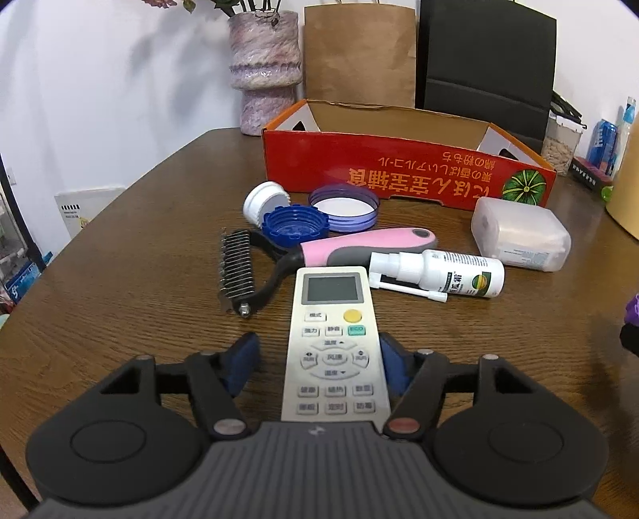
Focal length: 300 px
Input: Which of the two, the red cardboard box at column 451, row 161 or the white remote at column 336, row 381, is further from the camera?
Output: the red cardboard box
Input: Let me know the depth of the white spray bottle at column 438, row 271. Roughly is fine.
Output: 19 centimeters
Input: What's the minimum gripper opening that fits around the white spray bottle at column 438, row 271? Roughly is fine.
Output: 3 centimeters
